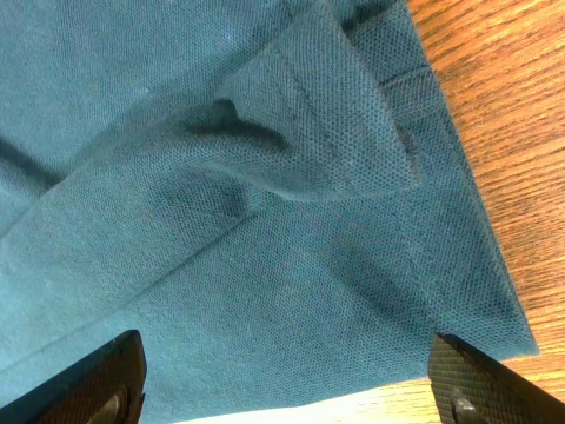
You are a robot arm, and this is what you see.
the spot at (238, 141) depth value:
12.9 cm.
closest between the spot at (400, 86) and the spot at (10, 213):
The spot at (400, 86).
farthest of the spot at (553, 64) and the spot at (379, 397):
The spot at (379, 397).
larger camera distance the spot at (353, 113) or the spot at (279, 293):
The spot at (279, 293).
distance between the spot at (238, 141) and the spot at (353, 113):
4.1 cm.
